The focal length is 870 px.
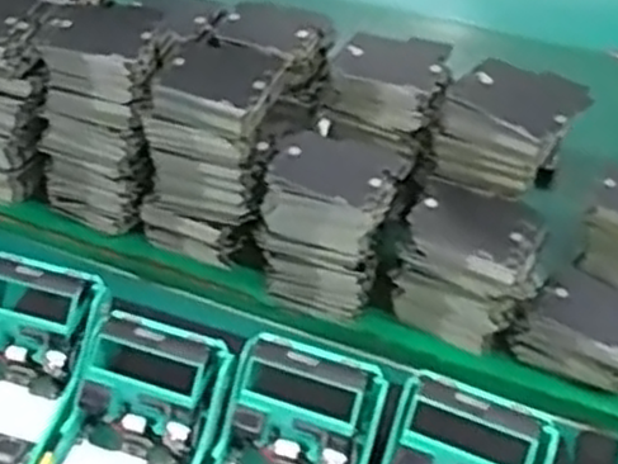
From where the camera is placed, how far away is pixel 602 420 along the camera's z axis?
0.545 meters

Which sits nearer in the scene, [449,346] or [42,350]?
[42,350]

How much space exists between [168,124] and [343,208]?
0.116 m

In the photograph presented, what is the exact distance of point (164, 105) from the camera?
51.2 centimetres

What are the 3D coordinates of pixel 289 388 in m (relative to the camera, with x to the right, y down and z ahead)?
(-0.012, 0.085, 0.493)

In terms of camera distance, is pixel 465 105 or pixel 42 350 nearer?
pixel 42 350

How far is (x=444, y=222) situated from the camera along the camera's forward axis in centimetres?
53.2

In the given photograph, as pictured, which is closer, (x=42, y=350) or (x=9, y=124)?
(x=42, y=350)

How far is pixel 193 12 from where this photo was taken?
0.611 m

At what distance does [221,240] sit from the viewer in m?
0.583

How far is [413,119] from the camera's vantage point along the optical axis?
1.910ft

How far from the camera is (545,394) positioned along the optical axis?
55.3cm

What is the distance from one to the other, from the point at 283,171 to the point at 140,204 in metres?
0.129

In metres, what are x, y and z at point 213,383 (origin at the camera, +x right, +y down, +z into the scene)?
(-0.051, 0.079, 0.469)

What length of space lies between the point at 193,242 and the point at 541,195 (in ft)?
0.949

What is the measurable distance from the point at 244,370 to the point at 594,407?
8.54 inches

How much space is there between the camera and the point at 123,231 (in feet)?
2.001

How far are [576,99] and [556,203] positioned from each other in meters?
0.172

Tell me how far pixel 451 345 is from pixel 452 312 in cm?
2.6

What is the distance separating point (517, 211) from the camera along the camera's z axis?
549 mm

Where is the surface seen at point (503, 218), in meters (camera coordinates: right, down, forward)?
(0.115, -0.010, 0.544)
